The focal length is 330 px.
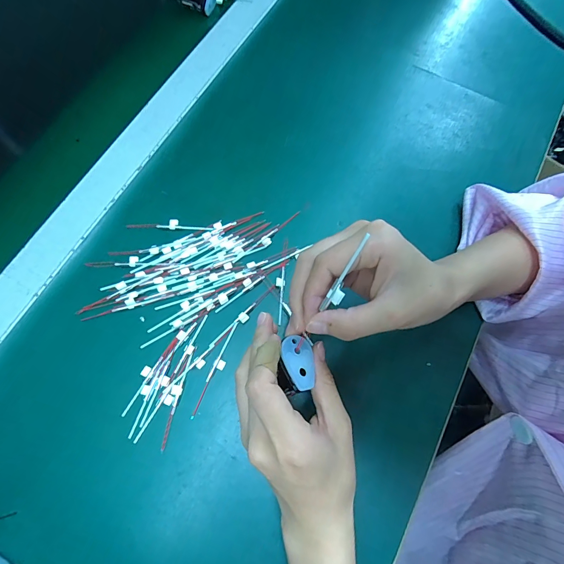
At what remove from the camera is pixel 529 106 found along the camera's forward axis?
402 mm

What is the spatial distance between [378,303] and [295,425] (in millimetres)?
86

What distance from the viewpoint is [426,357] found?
1.045 ft

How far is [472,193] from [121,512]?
17.70 inches

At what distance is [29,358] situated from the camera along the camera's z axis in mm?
311

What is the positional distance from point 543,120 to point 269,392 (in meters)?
0.447

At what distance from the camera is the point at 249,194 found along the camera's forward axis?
1.219 ft

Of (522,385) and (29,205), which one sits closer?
(522,385)

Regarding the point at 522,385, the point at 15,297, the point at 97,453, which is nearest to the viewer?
the point at 522,385

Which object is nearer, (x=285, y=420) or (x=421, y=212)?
(x=285, y=420)

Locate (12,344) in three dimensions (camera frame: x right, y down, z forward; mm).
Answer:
(-254, 59, 314)

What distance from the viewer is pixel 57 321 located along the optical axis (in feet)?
1.053

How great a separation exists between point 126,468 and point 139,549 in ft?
0.206

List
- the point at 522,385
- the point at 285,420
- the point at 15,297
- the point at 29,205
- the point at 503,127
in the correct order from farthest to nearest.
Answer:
the point at 29,205 > the point at 503,127 > the point at 15,297 > the point at 522,385 > the point at 285,420

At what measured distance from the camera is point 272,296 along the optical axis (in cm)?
33.3

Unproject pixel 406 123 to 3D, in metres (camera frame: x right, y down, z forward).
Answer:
(0.151, -0.192, 0.403)

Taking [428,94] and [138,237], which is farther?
[428,94]

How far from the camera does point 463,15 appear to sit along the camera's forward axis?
448 millimetres

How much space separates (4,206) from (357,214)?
35.18 inches

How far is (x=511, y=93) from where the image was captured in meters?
0.416

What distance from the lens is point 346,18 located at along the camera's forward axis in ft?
1.609

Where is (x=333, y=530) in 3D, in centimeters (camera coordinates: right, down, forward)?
(3.2, 15.5, 20.8)
